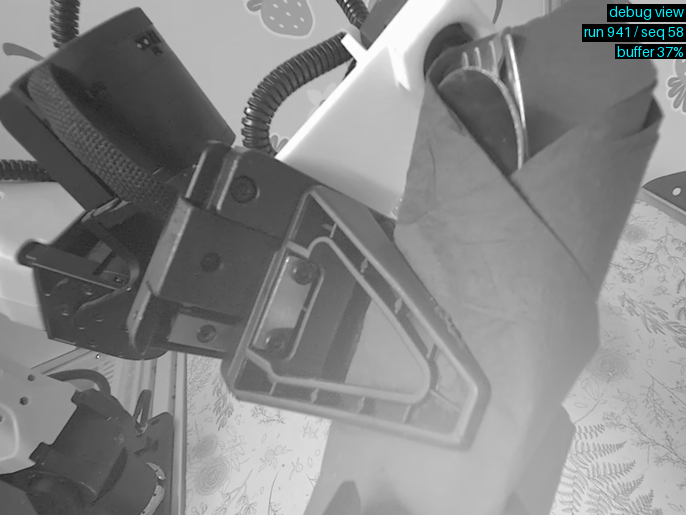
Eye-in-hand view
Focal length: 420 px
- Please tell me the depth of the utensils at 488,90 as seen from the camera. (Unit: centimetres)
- It's 9.6 cm away.
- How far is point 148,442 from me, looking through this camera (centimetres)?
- That's 54.5 cm.
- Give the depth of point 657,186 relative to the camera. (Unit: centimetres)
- Point 657,186 sits about 58.0 cm away.
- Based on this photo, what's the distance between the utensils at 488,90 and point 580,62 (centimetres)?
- It comes to 2.2 cm.
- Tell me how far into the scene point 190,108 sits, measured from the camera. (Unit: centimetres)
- Around 19.4 cm.
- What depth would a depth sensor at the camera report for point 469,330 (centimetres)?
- It's roughly 9.1 cm from the lens.
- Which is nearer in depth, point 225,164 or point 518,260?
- It's point 518,260.
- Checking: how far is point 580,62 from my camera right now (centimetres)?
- The depth is 9.0 cm.
